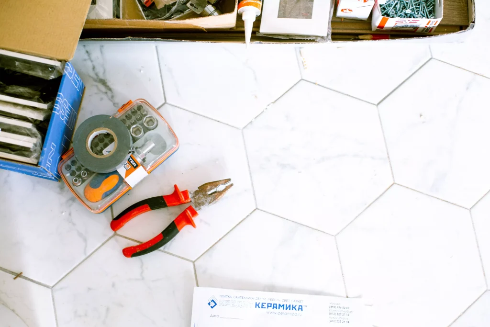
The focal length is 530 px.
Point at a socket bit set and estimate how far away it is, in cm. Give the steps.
Location: (106, 144)
Edge pixels: (73, 193), (163, 118)
Size in pixels = √((163 − 73)² + (193 − 118)²) = 117 px
Physical size ≈ 15.9 cm
Distance = focal length × physical size ÷ size in pixels = 530 × 15.9 ÷ 117 = 72.0 cm
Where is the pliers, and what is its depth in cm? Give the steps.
Location: (168, 201)
Edge pixels: (122, 250), (230, 181)
Size in pixels = √((230 − 122)² + (250 − 181)²) = 128 px
Physical size ≈ 17.4 cm
Distance = focal length × physical size ÷ size in pixels = 530 × 17.4 ÷ 128 = 72.0 cm
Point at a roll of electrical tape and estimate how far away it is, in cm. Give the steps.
Location: (108, 152)
Edge pixels: (73, 147), (131, 140)
Size in pixels = √((131 − 73)² + (147 − 140)²) = 58 px
Physical size ≈ 7.8 cm
Distance = focal length × physical size ÷ size in pixels = 530 × 7.8 ÷ 58 = 71.3 cm
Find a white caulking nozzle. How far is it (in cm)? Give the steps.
Location: (248, 24)
Edge pixels: (247, 47), (250, 8)
Size in pixels = √((250 − 247)² + (47 − 8)²) = 39 px
Physical size ≈ 5.4 cm
Distance = focal length × physical size ÷ size in pixels = 530 × 5.4 ÷ 39 = 73.4 cm
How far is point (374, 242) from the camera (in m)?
0.76
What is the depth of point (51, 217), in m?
0.74
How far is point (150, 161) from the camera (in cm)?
73.0
